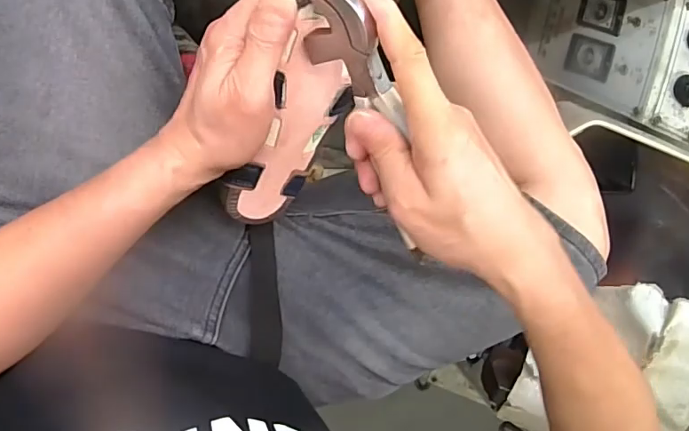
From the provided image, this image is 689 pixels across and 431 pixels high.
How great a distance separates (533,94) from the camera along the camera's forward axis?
0.485 metres

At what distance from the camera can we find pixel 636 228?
2.204ft

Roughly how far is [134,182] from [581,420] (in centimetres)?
32.6

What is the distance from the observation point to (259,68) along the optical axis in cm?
28.0

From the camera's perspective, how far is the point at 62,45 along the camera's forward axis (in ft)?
1.055

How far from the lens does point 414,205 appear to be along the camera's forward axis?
0.929 ft

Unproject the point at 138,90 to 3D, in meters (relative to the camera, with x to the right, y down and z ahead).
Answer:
(-0.143, -0.088, 0.357)

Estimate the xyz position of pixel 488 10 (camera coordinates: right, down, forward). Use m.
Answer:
(0.147, -0.189, 0.491)

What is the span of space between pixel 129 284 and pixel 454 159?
0.745 feet

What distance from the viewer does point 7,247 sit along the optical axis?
0.270m

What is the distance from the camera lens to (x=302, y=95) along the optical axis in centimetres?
32.3

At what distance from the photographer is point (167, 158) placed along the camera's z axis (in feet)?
0.970

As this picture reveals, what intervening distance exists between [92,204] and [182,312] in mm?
104

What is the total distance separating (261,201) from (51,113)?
0.157 m

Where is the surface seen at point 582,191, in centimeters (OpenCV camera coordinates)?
(22.3, -1.5, 47.3)

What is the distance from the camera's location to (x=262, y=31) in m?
0.277
